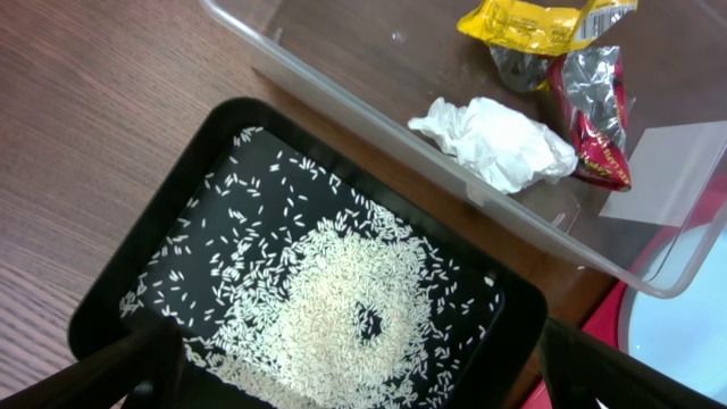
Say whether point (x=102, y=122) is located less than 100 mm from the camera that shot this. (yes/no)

no

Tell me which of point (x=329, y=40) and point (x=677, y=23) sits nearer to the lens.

point (x=329, y=40)

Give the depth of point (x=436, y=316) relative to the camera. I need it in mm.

290 mm

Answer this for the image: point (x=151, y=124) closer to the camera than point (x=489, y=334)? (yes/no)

yes

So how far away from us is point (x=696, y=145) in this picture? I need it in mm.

249 mm

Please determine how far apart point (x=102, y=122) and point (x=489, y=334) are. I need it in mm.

325 mm

